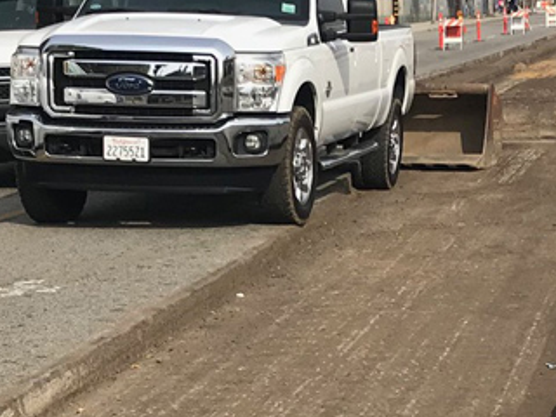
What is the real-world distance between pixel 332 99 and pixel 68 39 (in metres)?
2.33

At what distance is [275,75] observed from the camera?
11.1 meters

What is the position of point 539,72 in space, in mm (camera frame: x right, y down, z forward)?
(5841, -3052, 33813)

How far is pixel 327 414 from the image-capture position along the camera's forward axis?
672 cm

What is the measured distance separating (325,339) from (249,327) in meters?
0.56

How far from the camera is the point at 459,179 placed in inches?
595

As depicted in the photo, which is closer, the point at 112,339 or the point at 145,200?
the point at 112,339

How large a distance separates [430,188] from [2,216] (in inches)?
162

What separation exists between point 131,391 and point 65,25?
5085mm

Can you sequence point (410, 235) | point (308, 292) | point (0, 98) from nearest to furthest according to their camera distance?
point (308, 292)
point (410, 235)
point (0, 98)

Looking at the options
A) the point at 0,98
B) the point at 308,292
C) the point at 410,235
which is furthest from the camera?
the point at 0,98

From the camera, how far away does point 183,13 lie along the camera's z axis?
12063 millimetres

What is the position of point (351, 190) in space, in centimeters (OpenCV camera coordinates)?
(69, -17, 1432)

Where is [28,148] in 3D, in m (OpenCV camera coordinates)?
(-1.82, -0.44, 11.30)

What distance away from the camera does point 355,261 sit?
34.9ft

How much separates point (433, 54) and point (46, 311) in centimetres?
3666

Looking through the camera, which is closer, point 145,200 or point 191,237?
point 191,237

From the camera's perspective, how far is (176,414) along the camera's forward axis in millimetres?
6802

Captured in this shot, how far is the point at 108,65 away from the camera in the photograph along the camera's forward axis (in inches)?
437

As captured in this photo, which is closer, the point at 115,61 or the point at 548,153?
the point at 115,61

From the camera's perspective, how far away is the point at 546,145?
59.9 ft

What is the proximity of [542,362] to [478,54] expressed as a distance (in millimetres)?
34251

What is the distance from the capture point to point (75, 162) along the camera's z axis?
36.6ft
